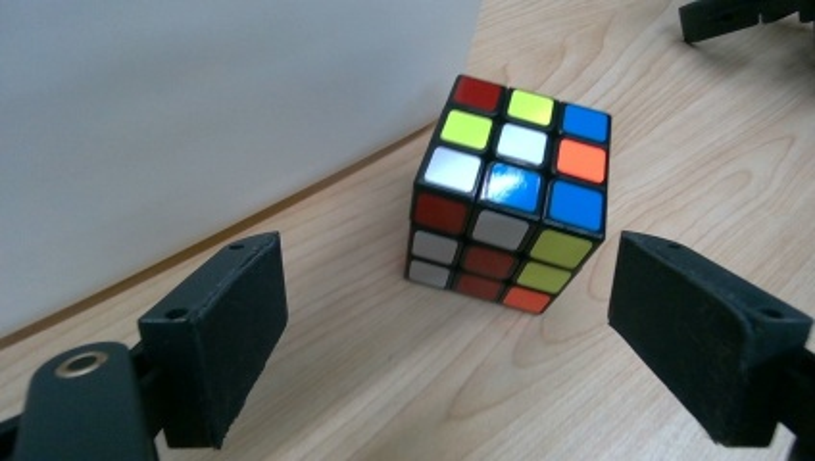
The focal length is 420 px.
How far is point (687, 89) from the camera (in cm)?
24.9
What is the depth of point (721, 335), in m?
0.065
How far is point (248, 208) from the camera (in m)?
0.154
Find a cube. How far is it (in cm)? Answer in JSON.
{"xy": [512, 193], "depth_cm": 12.1}
